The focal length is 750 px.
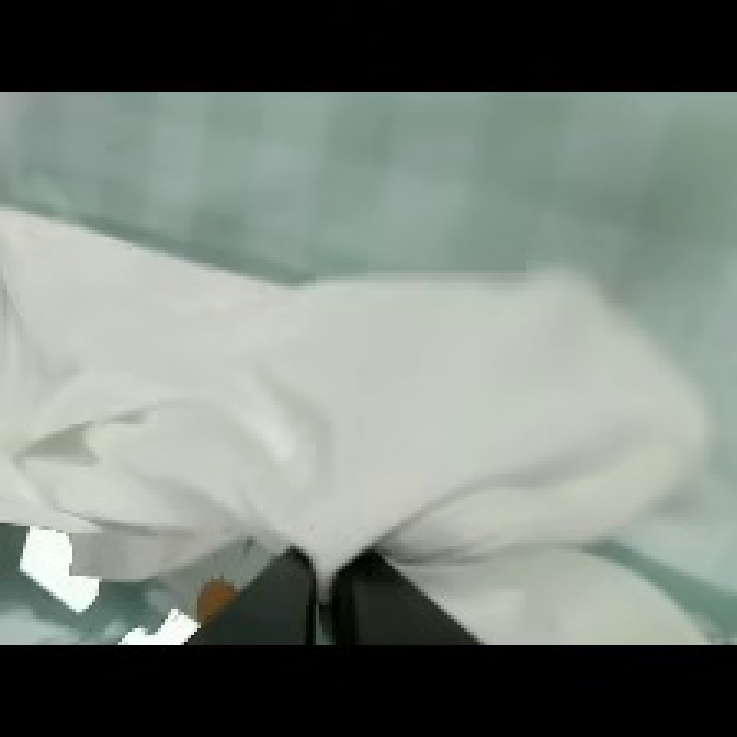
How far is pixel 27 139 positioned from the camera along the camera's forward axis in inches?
19.36

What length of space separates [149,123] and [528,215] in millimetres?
234

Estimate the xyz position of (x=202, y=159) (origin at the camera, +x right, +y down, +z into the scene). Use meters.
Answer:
(-0.066, -0.140, 0.421)

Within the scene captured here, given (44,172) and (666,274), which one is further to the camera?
(44,172)

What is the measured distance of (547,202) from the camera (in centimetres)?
32.1

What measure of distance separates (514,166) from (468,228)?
0.108 feet

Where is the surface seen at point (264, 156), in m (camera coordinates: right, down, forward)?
(-0.029, -0.134, 0.398)

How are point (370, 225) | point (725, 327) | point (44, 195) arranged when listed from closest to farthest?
point (725, 327) → point (370, 225) → point (44, 195)

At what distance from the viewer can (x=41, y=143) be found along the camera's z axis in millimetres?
487

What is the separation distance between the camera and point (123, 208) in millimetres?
456

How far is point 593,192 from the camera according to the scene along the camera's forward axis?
0.310 m

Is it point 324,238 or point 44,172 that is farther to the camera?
point 44,172

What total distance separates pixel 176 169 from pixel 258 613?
346 millimetres

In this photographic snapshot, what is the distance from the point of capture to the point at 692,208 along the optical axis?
0.955 feet

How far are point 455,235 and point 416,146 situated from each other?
46 mm

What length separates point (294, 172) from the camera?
39.0 cm

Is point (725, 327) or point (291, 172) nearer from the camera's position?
point (725, 327)

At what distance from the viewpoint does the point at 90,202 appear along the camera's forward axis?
1.537ft

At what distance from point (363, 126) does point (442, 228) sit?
65 millimetres

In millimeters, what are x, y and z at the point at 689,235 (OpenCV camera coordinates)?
(143, -68, 293)

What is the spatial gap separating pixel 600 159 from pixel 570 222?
26mm

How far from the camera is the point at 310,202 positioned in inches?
15.22

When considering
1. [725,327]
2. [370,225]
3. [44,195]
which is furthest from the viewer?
[44,195]
